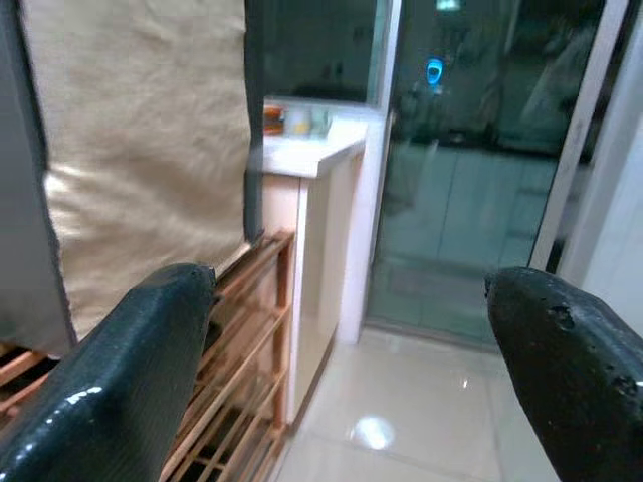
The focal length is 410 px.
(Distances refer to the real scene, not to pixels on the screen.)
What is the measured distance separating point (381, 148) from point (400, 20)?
38.1 cm

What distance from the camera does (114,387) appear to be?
5.7cm

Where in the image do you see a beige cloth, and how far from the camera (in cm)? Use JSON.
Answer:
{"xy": [141, 151], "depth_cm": 39.9}

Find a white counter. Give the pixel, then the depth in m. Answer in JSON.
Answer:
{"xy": [307, 151], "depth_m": 0.907}

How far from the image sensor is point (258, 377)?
98.3 cm

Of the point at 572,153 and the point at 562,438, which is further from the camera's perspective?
the point at 572,153

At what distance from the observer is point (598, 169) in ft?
3.78

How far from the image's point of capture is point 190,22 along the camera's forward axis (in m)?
0.43

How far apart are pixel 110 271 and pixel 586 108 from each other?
127.8 centimetres

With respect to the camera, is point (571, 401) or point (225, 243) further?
point (225, 243)

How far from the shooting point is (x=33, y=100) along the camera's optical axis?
0.33 metres

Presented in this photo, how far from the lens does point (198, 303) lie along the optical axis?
88mm

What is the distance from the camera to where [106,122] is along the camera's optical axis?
1.172 ft

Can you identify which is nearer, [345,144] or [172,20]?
[172,20]

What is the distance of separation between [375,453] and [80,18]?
1.13m

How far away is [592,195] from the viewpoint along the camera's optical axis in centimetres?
117.0

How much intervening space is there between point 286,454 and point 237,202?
0.77 metres

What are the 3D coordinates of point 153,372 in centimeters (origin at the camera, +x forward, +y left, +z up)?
(6.6, 2.7, -2.2)

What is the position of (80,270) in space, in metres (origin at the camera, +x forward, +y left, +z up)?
(0.365, 0.213, -0.030)
